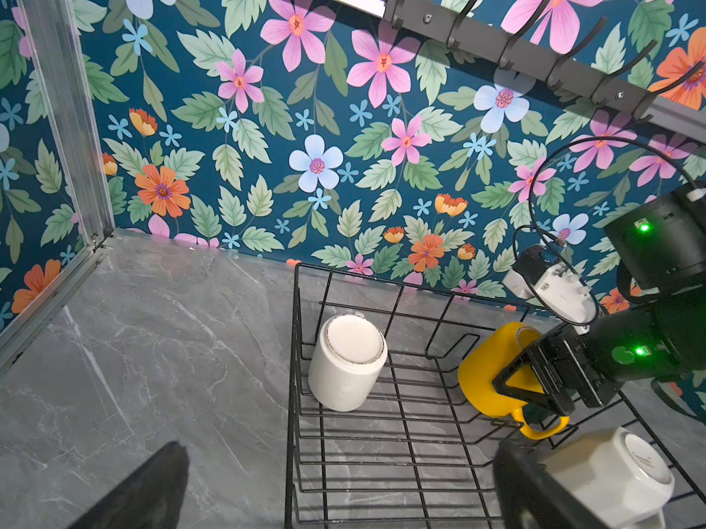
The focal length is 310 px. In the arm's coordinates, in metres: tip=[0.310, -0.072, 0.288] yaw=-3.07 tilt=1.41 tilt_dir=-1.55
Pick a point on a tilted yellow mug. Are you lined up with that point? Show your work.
Tilted yellow mug: pixel (488, 371)
Where the gripper would land, going straight down: below the image
Gap right in the image ≈ 0.213 m
Gap up in the image ≈ 0.181 m
Image right, in the arm's axes = (cos(yaw), sin(yaw)) = (cos(-3.07), sin(-3.07)) = (-0.997, -0.072)
Image up, in the arm's axes = (-sin(yaw), cos(yaw)) = (0.072, -0.997)
Move = gap right × image right + gap up × image up = 0.213 × (-0.997, -0.072) + 0.181 × (0.072, -0.997) = (-0.199, -0.196) m
Target = tip + move = (0.310, -0.072) + (-0.199, -0.196) = (0.111, -0.268) m
Distance to move = √((-0.199)² + (-0.196)²) = 0.279 m
Lined up (within 0.02 m)? 0.279 ≥ 0.02, so no
